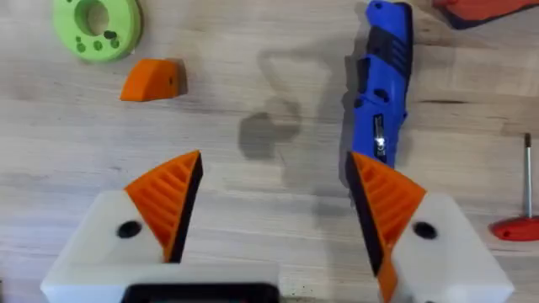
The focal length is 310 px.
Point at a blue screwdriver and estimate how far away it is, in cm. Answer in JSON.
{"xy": [386, 84], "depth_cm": 30.2}
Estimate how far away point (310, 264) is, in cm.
39.4
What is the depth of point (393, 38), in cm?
29.5
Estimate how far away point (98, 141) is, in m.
0.371
